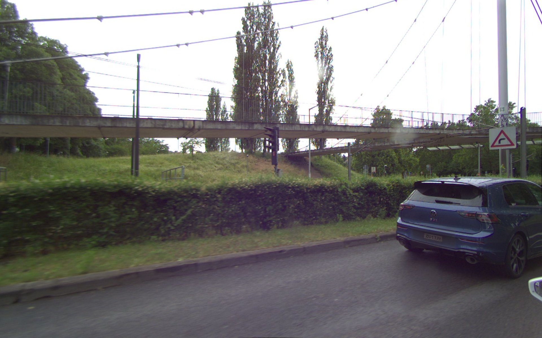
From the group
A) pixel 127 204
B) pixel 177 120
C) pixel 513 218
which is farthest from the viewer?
pixel 177 120

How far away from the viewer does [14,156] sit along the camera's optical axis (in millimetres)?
27509

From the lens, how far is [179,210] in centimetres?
613

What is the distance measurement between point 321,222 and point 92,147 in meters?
54.0

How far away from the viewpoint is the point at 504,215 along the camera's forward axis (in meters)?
3.99

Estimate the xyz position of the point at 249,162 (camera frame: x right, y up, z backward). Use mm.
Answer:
(-4047, 1411, -47759)

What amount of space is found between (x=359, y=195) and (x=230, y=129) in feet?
26.4

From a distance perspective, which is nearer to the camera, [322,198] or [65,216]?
[65,216]

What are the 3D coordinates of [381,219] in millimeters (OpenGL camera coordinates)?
(1773, -760, -4527)

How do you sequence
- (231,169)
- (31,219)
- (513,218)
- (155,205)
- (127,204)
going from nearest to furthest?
(513,218) < (31,219) < (127,204) < (155,205) < (231,169)

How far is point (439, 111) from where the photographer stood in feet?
73.5

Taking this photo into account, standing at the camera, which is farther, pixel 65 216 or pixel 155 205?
pixel 155 205

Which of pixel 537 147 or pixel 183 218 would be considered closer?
pixel 183 218

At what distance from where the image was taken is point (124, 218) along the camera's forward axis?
5.50 metres

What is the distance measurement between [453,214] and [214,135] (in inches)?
554

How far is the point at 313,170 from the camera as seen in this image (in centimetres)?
4981

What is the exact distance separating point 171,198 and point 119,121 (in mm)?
7282

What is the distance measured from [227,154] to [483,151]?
180 ft

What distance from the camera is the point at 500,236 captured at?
158 inches

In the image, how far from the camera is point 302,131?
56.2 ft

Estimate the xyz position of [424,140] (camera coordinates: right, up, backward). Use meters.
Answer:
(16.50, 3.24, -30.17)

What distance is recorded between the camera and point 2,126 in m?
10.0

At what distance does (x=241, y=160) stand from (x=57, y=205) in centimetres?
4248
